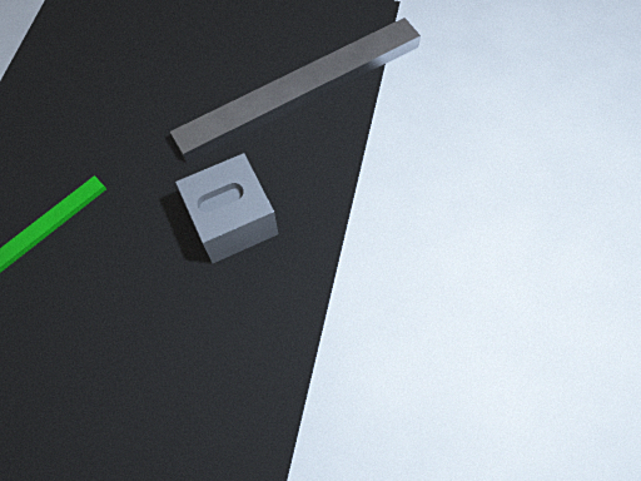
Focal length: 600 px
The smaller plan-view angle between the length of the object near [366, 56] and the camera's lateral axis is 31 deg.
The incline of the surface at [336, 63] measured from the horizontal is 0 deg.
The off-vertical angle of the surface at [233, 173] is 90 deg.
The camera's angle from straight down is 24 deg.
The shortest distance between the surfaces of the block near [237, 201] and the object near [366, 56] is 0.045 metres.
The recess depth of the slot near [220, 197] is 0.010 metres.
